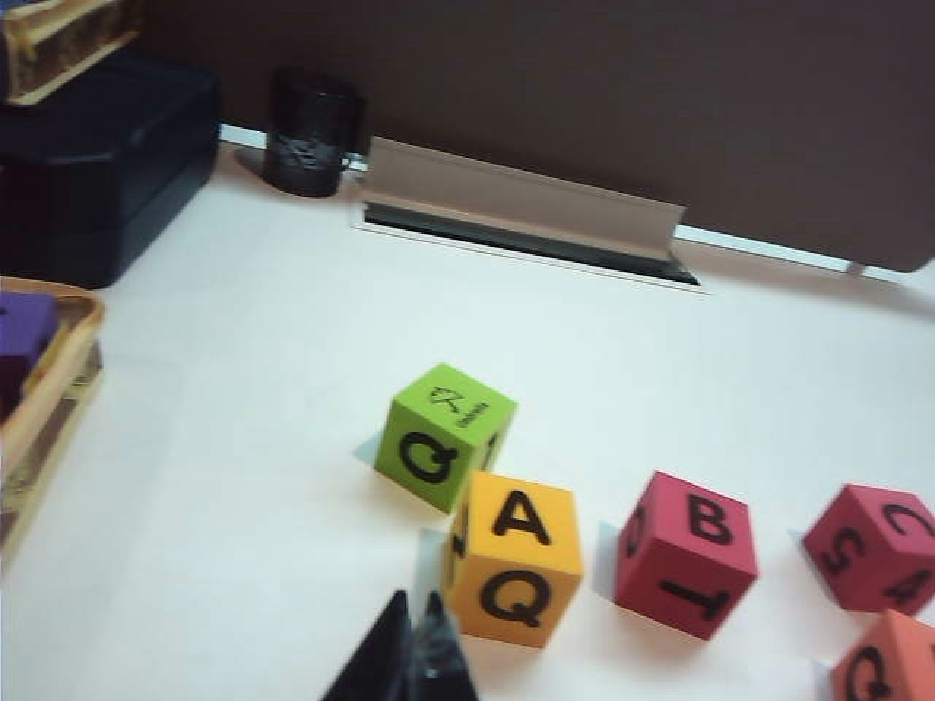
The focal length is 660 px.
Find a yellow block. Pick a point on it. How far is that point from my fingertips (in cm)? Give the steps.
Where the fingertips would meet: pixel (415, 617), depth ≈ 9.5 cm
Yellow block: pixel (514, 560), depth ≈ 27.2 cm
Forward = object depth − fingertip depth = 27.2 − 9.5 = 17.7 cm
Right of the fingertips ≈ 2.4 cm
Down from the fingertips ≈ 4.7 cm
Total distance = √(forward² + right² + down²) = √(17.7² + 2.4² + 4.7²) = 18.5 cm
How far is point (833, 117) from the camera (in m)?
0.78
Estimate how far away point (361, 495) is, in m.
0.35
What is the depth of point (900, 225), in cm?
88.3
